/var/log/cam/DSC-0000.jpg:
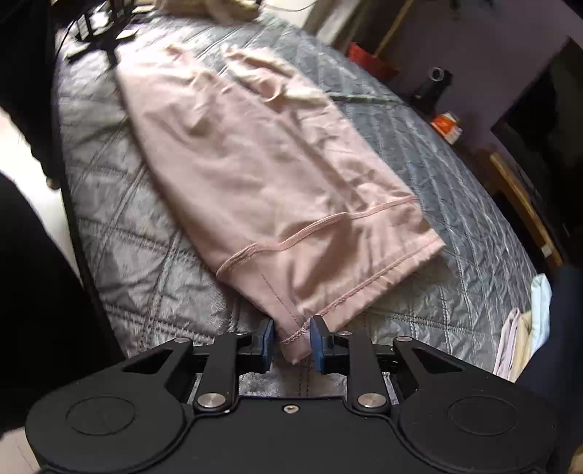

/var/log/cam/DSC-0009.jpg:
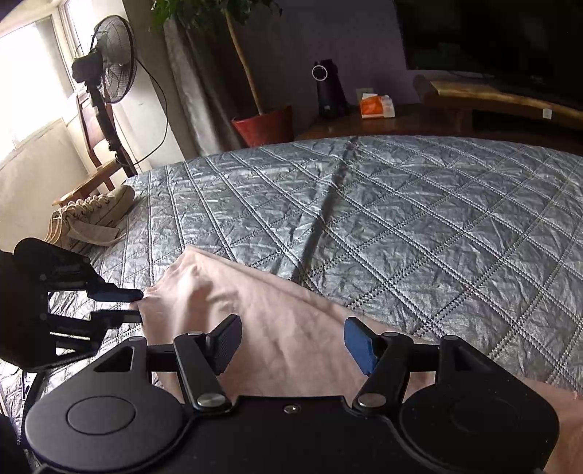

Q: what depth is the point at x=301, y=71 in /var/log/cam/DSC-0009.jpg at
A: That's 0.902 meters.
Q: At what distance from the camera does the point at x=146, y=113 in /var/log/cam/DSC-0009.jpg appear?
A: 0.812 meters, roughly.
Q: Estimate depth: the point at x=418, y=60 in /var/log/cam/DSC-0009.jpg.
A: Around 0.586 meters.
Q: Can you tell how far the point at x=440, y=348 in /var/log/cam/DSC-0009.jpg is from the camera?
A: Looks like 0.077 meters.
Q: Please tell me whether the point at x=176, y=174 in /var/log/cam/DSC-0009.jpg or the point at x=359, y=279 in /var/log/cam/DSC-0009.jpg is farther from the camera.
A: Probably the point at x=176, y=174 in /var/log/cam/DSC-0009.jpg.
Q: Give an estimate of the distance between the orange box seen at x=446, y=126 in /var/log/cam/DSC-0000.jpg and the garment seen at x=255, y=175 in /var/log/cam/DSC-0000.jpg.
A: Best guess: 1.093 meters.
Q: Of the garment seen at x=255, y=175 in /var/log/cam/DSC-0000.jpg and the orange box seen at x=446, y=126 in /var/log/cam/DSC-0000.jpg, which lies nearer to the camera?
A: It's the garment.
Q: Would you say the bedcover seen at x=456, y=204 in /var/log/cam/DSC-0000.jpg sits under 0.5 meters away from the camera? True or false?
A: true
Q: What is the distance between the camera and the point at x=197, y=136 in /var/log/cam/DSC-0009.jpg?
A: Looks like 0.946 meters.
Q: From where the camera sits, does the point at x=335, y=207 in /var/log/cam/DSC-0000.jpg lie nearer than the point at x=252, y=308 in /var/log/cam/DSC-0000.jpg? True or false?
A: false
